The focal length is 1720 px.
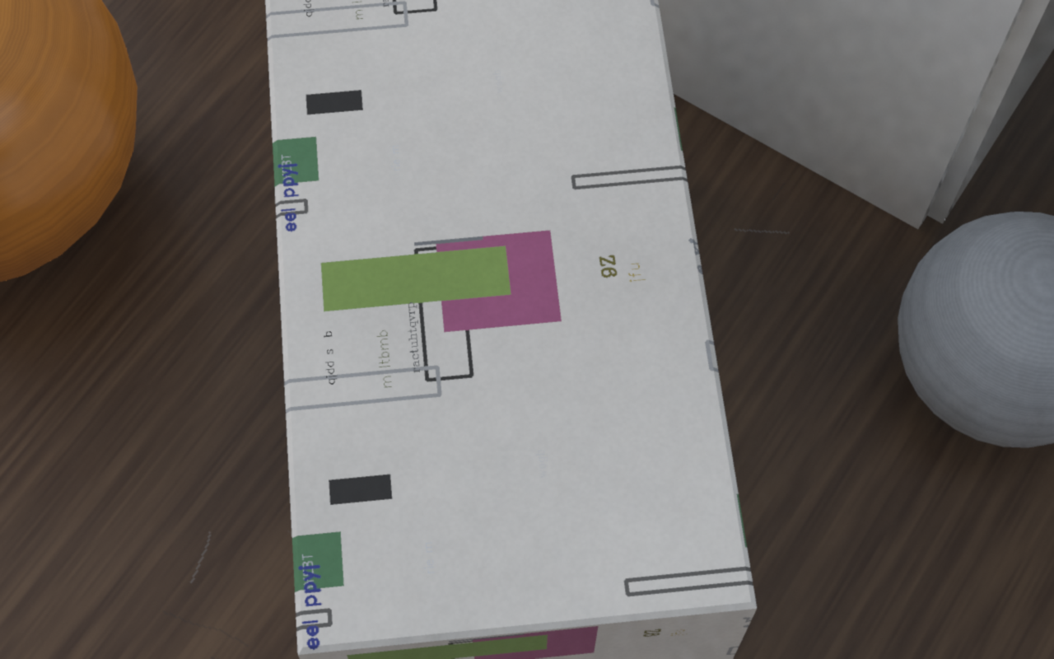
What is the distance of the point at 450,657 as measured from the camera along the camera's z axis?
0.818 feet

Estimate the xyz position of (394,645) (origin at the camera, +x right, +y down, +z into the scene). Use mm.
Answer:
(-18, 44, 240)

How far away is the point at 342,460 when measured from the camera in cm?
25.0

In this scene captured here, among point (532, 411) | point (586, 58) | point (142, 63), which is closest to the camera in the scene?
point (532, 411)

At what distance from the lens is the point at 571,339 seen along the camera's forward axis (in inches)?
10.15

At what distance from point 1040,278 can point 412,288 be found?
0.360 ft

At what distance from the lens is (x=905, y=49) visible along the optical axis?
0.30 metres

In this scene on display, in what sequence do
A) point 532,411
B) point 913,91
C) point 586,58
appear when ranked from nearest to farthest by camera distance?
point 532,411, point 586,58, point 913,91

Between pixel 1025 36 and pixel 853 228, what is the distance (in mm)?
68

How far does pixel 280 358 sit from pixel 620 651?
107 mm

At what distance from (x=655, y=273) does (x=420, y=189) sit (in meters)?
0.04

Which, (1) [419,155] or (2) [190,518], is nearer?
(1) [419,155]

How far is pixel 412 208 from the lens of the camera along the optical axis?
10.51 inches

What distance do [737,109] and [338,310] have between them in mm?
121

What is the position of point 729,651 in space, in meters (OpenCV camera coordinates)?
(0.031, 0.049, 0.264)

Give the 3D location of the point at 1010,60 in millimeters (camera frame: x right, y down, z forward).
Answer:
(83, -46, 293)

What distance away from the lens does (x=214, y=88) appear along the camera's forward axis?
0.36 m

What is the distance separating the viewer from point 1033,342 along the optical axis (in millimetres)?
292

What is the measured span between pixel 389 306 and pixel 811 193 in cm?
12.1

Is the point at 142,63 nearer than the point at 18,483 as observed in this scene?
No

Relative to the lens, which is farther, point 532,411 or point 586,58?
point 586,58

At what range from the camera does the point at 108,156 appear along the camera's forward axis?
311 millimetres

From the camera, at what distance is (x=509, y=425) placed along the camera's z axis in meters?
0.25
